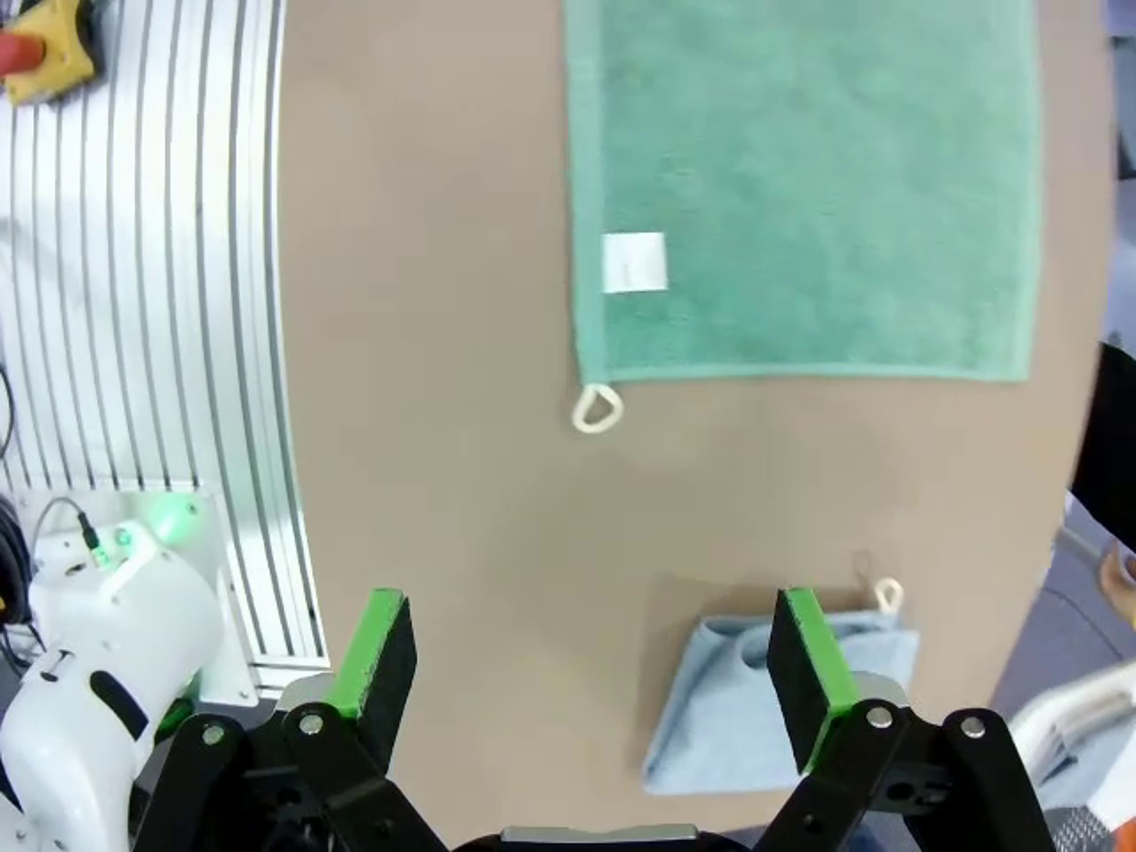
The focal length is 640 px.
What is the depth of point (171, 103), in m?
0.39
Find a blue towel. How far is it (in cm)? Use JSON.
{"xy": [719, 741], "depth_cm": 42.5}
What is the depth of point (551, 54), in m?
0.30
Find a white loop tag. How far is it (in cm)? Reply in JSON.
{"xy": [593, 391], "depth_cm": 35.8}
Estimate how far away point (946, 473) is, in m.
0.41
